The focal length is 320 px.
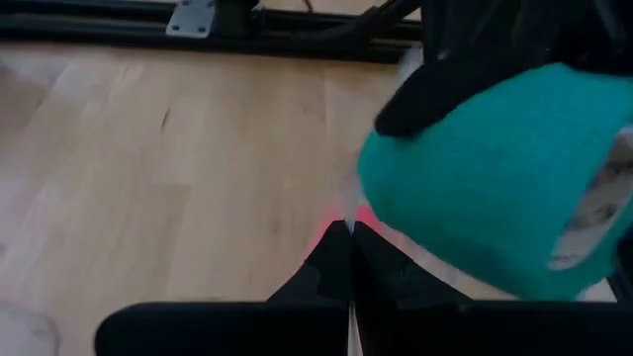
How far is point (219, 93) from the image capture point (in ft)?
1.201

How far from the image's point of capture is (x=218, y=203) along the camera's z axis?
0.291 metres

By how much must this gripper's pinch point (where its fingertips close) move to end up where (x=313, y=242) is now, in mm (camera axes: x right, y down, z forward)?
(-15, 35, 170)

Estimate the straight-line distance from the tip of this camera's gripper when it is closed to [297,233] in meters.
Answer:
0.177

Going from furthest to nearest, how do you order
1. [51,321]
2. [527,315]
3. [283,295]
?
[51,321]
[283,295]
[527,315]

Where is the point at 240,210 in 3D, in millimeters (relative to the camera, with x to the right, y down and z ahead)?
(-70, 27, 290)

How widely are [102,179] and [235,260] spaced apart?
15.1 centimetres

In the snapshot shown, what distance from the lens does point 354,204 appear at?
30.4 centimetres

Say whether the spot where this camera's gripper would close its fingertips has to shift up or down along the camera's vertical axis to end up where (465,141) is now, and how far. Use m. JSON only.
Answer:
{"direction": "up", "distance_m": 0.029}

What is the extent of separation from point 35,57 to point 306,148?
34.1 cm

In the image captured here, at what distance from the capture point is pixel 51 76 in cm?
35.8

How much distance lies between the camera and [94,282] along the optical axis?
0.246 m

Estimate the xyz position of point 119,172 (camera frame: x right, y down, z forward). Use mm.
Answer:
(-188, -8, 300)

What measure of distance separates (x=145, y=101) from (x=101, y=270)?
0.615 feet

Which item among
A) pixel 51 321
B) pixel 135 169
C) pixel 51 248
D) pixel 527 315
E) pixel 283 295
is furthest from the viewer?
pixel 135 169

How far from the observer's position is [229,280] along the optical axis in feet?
0.839

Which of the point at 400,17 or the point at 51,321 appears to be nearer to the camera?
the point at 51,321

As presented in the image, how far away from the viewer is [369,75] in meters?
0.405

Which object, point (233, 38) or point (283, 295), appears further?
point (233, 38)

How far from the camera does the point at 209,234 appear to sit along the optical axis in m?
0.274

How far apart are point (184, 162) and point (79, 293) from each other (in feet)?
0.443

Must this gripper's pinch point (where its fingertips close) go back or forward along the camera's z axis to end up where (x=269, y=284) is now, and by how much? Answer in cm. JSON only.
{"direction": "forward", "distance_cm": 14.7}

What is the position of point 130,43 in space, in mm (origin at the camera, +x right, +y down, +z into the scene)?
(-231, -169, 389)

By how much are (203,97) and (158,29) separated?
119mm

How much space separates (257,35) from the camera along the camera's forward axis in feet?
1.307

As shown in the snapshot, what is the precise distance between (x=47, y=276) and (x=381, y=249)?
284 millimetres

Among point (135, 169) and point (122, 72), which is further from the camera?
point (122, 72)
